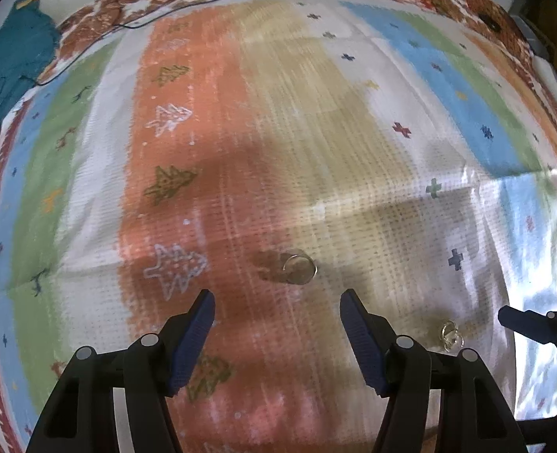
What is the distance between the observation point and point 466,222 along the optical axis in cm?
14.8

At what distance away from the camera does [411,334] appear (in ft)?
0.424

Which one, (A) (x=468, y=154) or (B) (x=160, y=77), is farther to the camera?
(B) (x=160, y=77)

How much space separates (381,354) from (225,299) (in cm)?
9.6

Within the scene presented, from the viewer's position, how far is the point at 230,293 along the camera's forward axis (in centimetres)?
13.8

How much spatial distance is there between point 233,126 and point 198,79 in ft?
0.261

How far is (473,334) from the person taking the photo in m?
0.124

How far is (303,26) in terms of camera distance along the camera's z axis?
0.231 metres

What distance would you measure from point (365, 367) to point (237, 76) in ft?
0.788

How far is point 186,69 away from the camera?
7.90 inches

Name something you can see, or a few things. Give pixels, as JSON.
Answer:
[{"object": "plain thin metal band", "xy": [299, 269]}]

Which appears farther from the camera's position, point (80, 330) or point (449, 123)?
point (449, 123)

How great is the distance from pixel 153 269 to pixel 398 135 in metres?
0.209

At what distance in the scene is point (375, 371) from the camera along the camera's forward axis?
6.8cm

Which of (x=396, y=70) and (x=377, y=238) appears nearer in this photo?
(x=377, y=238)

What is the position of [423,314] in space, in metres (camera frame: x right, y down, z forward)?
(0.097, 0.058, 0.132)

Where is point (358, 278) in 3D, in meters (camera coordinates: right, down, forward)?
(0.049, 0.032, 0.141)

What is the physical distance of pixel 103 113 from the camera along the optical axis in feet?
0.610
